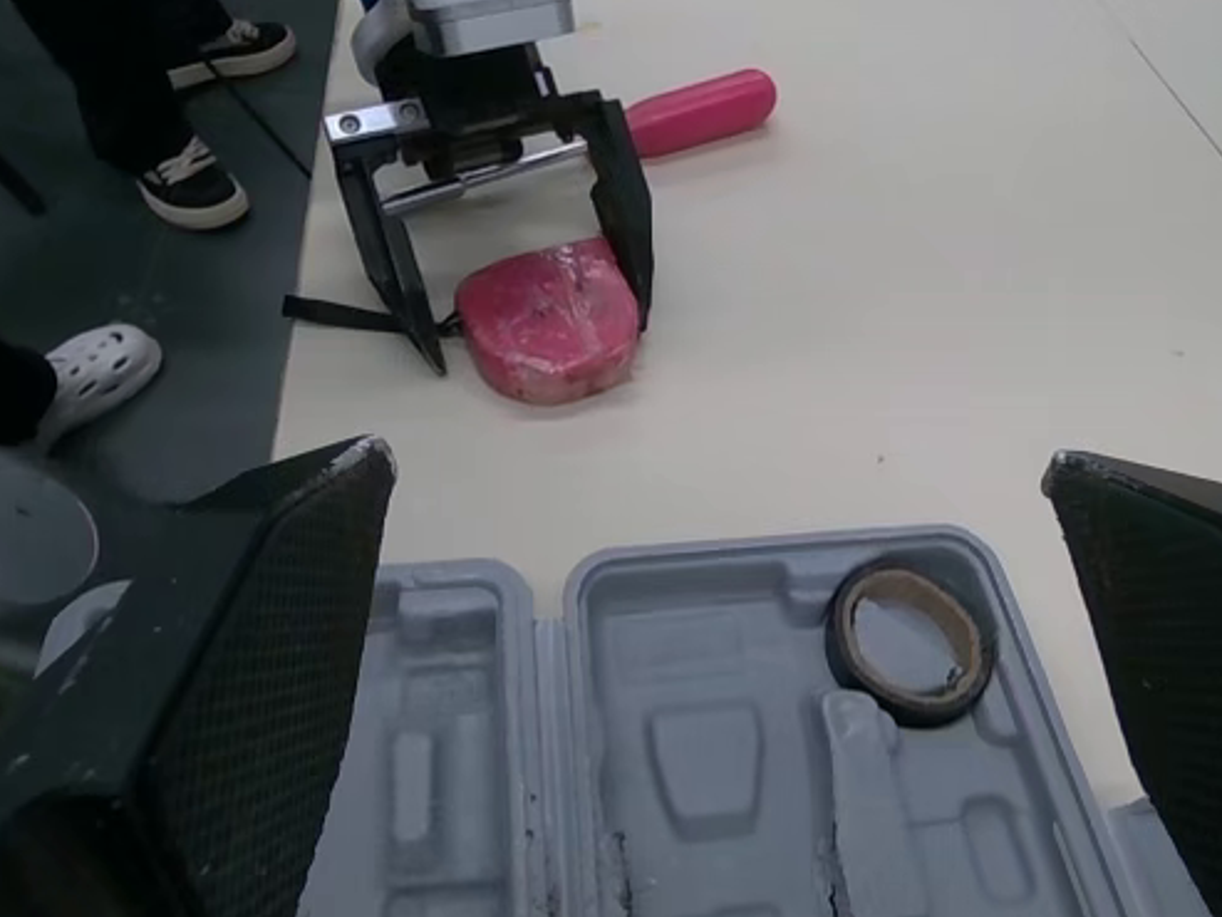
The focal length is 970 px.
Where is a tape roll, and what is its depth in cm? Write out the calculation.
Pixel: (886, 583)
Opposite edges: (831, 609), (984, 686)
Size in the image = √((984 − 831)² + (686 − 609)²) = 171 px
Real size ≈ 4.3 cm
Depth = focal length × real size / size in the image = 970 × 4.3 / 171 = 24.4 cm
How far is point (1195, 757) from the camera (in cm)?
7.7
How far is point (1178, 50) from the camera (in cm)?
48.2
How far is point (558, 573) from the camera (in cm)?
27.8
